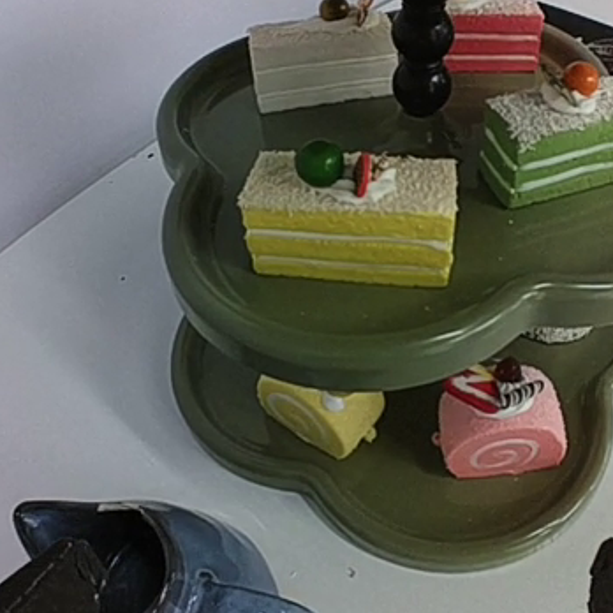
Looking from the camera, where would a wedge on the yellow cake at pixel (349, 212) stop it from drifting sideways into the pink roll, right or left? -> right
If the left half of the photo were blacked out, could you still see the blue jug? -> no
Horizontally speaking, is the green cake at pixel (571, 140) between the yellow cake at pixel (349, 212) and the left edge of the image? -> no
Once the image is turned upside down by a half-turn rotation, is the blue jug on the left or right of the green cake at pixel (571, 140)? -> right
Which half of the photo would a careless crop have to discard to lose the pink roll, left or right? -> right
